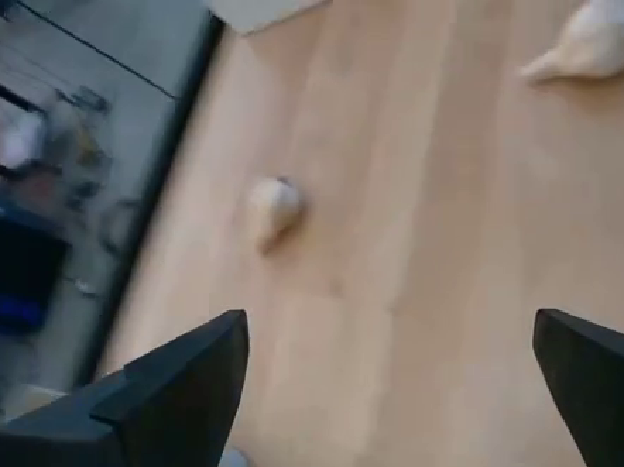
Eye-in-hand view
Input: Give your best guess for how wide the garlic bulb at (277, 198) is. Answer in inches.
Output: 2.0
